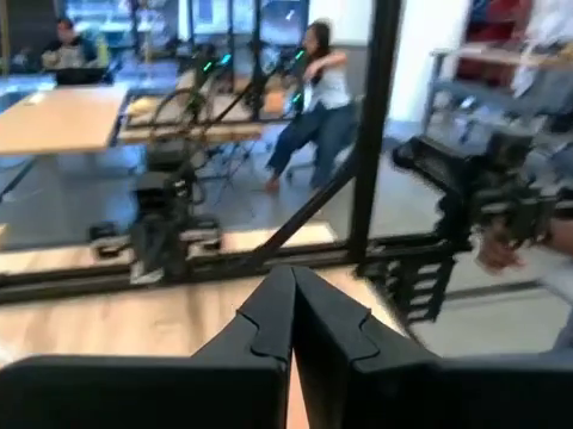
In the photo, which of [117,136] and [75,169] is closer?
[117,136]

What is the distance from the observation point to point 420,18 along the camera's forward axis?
13.957 feet

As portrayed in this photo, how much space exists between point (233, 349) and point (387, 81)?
654mm

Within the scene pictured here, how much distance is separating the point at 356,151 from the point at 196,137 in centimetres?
155.7

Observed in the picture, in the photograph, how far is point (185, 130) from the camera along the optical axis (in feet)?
6.866

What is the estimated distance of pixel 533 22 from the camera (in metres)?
3.444

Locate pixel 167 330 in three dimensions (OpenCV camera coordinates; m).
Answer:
(-0.195, 0.191, 0.617)

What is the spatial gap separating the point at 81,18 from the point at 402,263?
401.5 cm

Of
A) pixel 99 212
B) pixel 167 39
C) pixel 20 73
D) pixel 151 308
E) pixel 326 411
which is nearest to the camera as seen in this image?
pixel 326 411

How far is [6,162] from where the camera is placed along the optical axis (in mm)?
3472

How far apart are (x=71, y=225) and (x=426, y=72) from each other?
387.2cm

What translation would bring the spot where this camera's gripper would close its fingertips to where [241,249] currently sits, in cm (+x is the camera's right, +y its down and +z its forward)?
(-10.0, 5.6, 72.5)

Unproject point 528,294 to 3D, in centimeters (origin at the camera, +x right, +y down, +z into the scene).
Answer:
(129.8, 43.6, 217.4)

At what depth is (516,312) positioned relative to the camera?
2035mm

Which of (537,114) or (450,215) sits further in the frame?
(537,114)

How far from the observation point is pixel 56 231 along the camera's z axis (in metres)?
2.402

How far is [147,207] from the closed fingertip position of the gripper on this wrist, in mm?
518

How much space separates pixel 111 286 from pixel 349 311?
0.710m

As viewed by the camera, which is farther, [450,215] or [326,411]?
[450,215]

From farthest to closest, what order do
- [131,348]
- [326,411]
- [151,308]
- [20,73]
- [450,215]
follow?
[20,73]
[450,215]
[151,308]
[131,348]
[326,411]

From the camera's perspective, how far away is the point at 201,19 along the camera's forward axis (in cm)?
306.6

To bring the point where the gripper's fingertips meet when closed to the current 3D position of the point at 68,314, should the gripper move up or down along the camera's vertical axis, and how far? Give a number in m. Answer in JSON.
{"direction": "down", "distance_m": 0.153}

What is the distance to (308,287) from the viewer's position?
0.292 feet

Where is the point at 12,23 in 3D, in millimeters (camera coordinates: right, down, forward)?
(-2619, -1835, 3477)

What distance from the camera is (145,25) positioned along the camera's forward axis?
3.340 metres

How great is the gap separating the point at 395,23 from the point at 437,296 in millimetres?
584

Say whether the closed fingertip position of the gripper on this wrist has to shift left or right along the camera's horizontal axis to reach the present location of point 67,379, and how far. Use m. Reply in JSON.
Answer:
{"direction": "left", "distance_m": 0.021}
